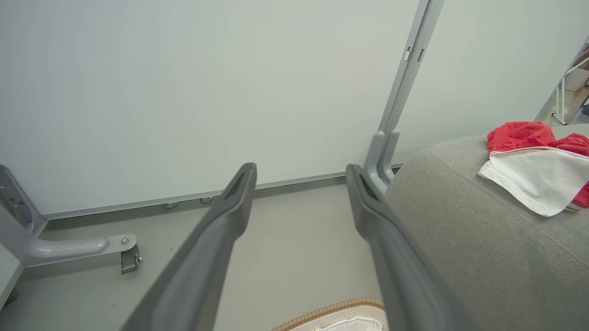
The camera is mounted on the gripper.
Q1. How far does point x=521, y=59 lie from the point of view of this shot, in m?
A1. Looks like 0.805 meters.

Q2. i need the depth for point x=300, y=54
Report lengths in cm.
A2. Close to 53.3 centimeters.

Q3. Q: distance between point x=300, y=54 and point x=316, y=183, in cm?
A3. Approximately 49.9 centimeters.

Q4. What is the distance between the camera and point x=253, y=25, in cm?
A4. Roughly 46.5 centimeters from the viewpoint.

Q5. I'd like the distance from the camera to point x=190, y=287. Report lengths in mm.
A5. Around 60 millimeters.

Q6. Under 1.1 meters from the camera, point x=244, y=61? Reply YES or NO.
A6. YES

